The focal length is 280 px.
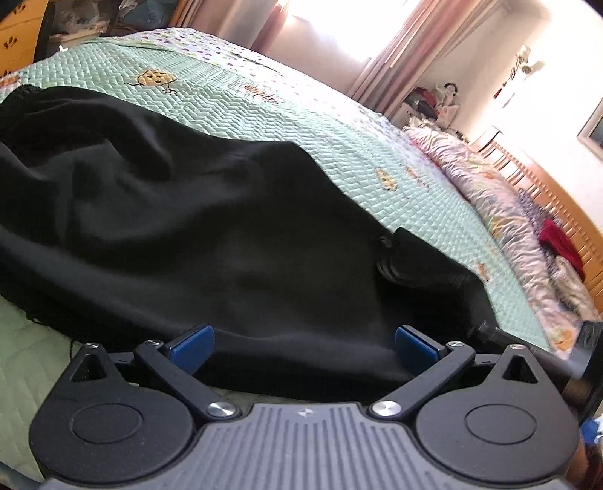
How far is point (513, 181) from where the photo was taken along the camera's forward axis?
1472 millimetres

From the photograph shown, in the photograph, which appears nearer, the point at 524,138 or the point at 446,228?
the point at 446,228

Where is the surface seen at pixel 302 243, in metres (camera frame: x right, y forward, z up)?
(-0.002, 0.287, 0.018)

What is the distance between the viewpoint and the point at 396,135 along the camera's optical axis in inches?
54.75

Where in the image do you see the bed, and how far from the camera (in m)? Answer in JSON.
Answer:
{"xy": [339, 151], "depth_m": 0.634}

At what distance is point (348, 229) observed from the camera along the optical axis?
338mm

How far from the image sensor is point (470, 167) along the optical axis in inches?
51.09

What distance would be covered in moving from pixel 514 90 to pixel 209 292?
277.6cm

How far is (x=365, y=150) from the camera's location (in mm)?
769

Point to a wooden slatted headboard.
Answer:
[565,211]

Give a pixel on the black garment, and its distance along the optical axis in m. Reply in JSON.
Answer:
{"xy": [189, 234], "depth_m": 0.219}

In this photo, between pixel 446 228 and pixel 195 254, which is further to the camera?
pixel 446 228

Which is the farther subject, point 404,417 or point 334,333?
point 334,333

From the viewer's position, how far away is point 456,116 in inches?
86.51

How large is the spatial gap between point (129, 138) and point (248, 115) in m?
0.357

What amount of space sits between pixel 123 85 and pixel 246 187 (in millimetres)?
383

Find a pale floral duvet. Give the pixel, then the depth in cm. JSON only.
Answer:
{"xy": [501, 211], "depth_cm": 103.4}

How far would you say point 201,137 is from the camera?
0.929ft

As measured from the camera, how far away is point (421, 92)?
83.80 inches

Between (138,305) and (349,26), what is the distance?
8.823 ft

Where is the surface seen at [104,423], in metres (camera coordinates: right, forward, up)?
(-0.047, 0.046, -0.039)
